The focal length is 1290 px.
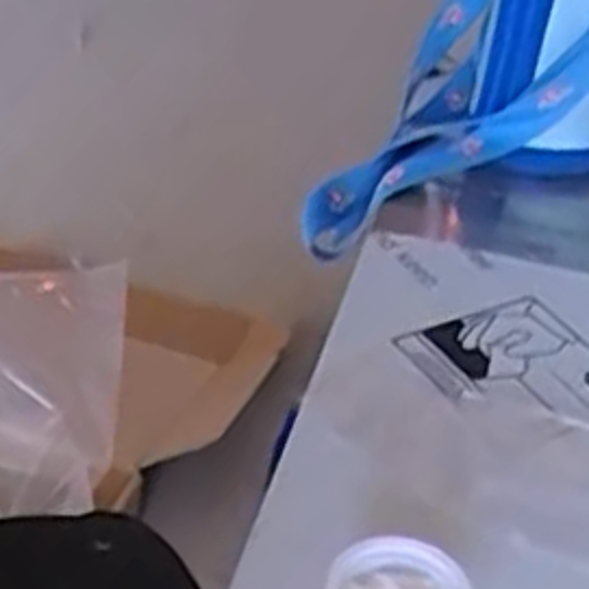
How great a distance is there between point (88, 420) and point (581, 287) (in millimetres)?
525

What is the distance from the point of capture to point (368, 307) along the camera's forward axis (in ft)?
2.234

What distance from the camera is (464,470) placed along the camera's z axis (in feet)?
1.915

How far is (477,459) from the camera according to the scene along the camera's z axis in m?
0.591

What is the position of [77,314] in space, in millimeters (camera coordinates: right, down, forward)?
(-202, 18, 1192)

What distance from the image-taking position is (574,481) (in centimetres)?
59.0

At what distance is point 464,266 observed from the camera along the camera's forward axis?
71.1 cm

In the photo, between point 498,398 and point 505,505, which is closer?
point 505,505

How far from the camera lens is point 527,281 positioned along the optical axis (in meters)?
0.706

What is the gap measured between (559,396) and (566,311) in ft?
0.222

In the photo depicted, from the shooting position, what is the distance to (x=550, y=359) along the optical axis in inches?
25.91

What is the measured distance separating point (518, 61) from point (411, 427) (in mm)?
271

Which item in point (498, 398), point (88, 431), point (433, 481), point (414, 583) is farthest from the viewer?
point (88, 431)

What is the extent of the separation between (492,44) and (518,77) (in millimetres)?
39

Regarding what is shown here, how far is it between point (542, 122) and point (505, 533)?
0.294m

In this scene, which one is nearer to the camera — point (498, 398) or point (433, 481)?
point (433, 481)

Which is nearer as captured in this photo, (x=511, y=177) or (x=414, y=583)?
(x=414, y=583)

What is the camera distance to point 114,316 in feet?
3.925

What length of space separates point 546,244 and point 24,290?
58.5cm

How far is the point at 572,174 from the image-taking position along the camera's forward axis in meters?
0.803

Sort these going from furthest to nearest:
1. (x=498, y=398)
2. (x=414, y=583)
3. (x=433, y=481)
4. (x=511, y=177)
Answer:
(x=511, y=177) → (x=498, y=398) → (x=433, y=481) → (x=414, y=583)

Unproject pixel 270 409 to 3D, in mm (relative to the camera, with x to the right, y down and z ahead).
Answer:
(-23, 108, 1208)

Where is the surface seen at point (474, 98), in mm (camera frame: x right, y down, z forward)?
(111, -121, 827)
